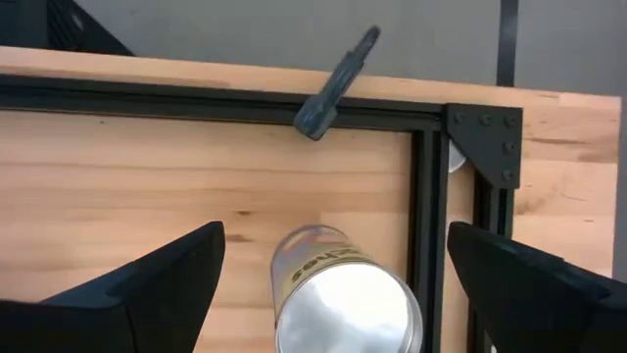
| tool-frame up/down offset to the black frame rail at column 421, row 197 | Down 46 millimetres. |
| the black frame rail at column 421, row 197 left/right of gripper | Right. |
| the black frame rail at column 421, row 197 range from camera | 251 millimetres. |
